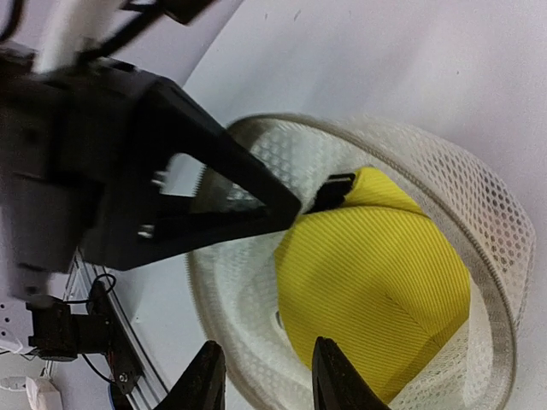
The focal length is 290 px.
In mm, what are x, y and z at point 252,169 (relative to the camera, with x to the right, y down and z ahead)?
(-6, -13, 107)

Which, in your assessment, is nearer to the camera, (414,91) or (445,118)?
(445,118)

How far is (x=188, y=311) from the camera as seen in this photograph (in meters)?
0.33

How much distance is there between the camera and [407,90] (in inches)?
9.38

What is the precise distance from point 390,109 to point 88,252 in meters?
0.26

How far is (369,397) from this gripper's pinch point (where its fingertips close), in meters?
0.04

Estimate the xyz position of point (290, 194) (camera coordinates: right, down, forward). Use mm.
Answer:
(9, -5, 122)

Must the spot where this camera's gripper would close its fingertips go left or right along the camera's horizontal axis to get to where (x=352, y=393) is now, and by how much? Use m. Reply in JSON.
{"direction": "right", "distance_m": 0.020}

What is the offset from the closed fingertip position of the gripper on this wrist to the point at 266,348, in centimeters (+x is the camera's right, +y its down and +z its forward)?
(-0.1, 2.6, 5.1)

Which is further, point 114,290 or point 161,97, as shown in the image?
point 114,290

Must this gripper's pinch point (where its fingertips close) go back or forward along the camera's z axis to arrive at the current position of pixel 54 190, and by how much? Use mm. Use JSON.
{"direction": "back", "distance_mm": 35}

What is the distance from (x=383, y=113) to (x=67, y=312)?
1.518 feet

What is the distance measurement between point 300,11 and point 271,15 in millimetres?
54

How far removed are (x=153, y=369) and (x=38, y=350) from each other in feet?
0.53

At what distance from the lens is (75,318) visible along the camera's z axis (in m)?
0.35

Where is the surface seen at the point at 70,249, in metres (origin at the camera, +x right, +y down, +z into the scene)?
(-0.056, 0.013, 0.070)

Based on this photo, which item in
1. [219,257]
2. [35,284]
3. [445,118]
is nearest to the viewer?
[35,284]

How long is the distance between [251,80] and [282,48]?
0.197 ft

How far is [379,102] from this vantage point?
25.3 centimetres

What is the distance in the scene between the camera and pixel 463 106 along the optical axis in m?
0.20

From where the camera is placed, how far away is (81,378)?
455 mm

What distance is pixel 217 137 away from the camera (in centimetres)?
9.3

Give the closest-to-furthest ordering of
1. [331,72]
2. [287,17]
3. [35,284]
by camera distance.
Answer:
[35,284]
[331,72]
[287,17]

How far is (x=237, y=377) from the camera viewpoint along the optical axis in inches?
5.38

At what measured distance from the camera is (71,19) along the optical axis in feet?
0.22

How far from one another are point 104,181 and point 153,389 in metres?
0.37

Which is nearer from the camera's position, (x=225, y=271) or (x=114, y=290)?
(x=225, y=271)
